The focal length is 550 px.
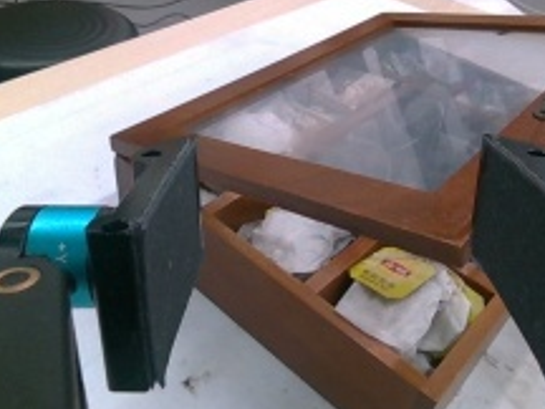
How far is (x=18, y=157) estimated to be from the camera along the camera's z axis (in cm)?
35.8

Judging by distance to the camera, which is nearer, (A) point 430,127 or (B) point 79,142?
(A) point 430,127

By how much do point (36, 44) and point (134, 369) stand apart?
994mm

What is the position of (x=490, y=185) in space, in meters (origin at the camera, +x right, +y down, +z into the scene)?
(0.042, -0.004, 0.104)

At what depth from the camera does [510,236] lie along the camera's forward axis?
0.311 ft

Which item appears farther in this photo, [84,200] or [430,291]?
[84,200]

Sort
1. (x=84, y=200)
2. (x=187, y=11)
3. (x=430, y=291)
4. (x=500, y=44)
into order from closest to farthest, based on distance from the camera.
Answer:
(x=430, y=291)
(x=84, y=200)
(x=500, y=44)
(x=187, y=11)

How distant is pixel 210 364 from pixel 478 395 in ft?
0.408

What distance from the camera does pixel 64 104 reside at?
1.338 ft

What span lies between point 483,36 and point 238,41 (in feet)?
0.740

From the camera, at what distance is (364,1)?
617 mm

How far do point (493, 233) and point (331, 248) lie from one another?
14.9cm

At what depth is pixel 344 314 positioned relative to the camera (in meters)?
0.220

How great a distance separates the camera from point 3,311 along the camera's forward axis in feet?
0.214

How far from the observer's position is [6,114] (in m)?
0.396

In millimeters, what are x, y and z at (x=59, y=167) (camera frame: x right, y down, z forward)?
(-136, -24, 353)

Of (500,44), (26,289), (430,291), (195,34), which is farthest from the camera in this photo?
(195,34)

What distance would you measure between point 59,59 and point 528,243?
0.950 m

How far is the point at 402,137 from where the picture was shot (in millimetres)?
252

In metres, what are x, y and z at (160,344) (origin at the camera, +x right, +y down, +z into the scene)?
(-0.017, 0.021, 0.084)

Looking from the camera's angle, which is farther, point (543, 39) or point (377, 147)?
point (543, 39)

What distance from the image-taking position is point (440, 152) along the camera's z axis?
230mm

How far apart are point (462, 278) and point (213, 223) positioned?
11.4cm
